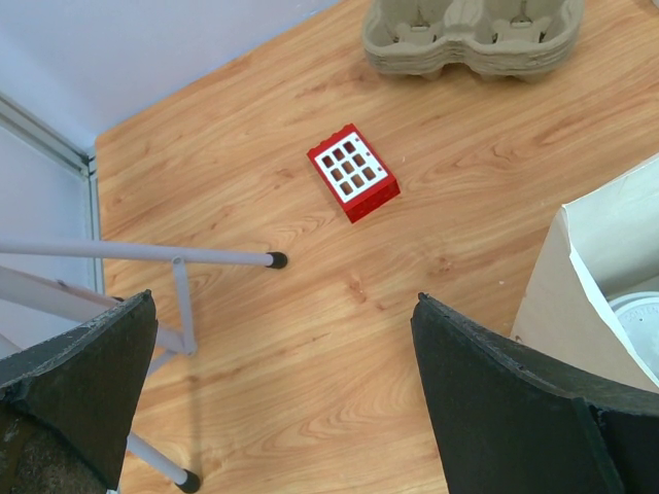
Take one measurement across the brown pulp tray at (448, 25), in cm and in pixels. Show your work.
Physical size ≈ 20.7 cm
Edge pixels: (362, 40), (576, 40)
Size in the image = 576 − 362 = 214 px
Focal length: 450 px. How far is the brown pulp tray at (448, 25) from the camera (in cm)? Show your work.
Depth = focal length × physical size ÷ size in the image = 450 × 20.7 ÷ 214 = 43.5 cm
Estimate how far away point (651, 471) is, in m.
0.055
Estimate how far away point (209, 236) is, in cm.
57.1
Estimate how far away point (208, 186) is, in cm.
60.3
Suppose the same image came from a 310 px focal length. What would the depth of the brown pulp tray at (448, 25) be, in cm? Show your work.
Depth = focal length × physical size ÷ size in the image = 310 × 20.7 ÷ 214 = 30.0 cm
